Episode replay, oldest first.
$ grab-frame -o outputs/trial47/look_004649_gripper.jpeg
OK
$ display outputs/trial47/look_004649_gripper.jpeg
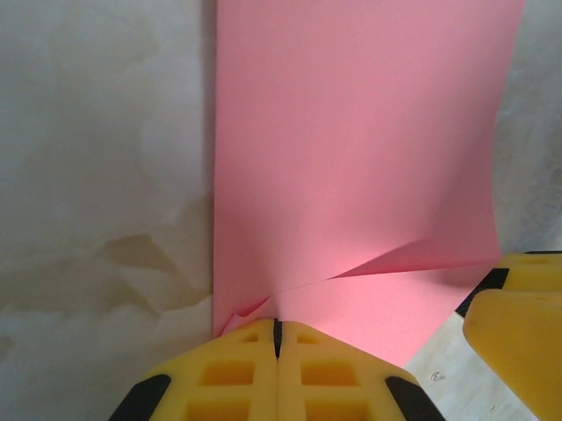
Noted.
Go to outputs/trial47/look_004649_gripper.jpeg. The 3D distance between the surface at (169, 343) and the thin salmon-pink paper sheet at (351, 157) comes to 64 mm.
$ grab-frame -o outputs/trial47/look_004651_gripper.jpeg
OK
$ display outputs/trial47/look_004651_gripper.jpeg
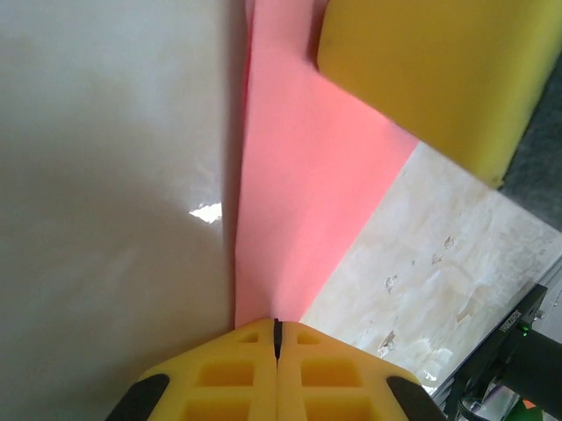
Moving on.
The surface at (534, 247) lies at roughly 300 mm from the camera.
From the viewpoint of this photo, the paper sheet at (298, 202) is 84 mm away.
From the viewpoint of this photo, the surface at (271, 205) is 79 mm away.
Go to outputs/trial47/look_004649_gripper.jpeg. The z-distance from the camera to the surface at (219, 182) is 75 mm.
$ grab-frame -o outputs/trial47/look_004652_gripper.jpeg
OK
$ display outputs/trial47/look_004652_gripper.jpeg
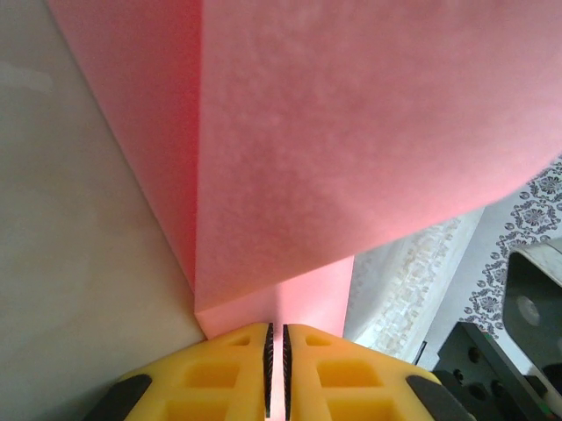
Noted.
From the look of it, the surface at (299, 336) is 81 mm from the camera.
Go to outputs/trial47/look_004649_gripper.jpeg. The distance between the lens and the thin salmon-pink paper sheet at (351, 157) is 91 mm.
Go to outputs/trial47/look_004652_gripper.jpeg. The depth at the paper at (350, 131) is 55 mm.
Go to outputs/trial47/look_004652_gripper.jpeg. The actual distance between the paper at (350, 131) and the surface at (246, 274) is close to 34 mm.
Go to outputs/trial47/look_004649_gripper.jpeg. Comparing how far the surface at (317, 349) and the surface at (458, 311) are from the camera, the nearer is the surface at (317, 349).
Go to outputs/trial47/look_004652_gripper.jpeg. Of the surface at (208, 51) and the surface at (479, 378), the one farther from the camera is the surface at (479, 378).
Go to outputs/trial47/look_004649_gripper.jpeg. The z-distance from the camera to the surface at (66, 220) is 63 mm.
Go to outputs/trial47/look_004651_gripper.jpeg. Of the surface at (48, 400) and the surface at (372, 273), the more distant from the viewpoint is the surface at (372, 273).
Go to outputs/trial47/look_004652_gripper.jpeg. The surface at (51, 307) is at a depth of 48 mm.
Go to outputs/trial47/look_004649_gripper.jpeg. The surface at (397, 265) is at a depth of 112 mm.
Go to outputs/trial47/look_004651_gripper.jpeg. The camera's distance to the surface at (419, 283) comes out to 157 mm.
